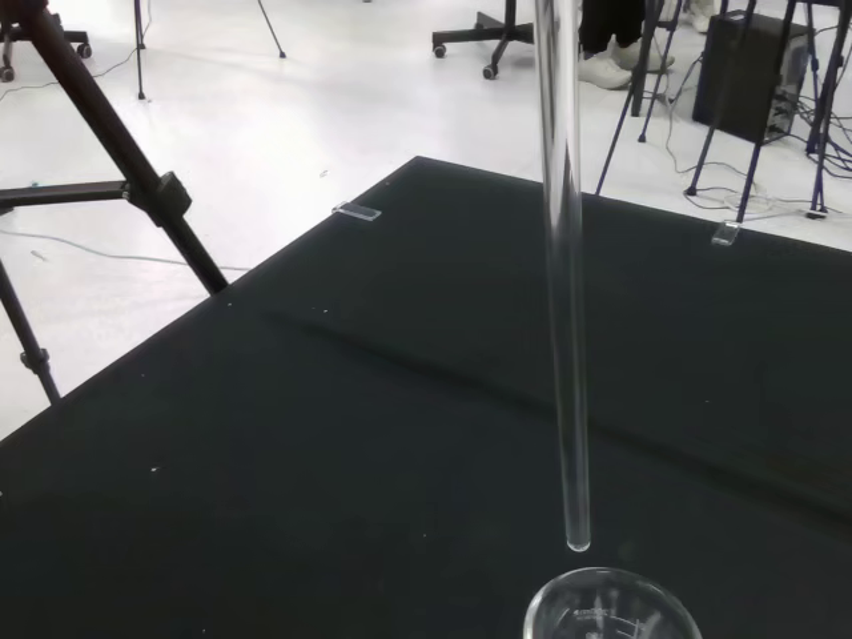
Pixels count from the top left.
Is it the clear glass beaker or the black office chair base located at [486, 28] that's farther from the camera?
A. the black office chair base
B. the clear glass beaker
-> A
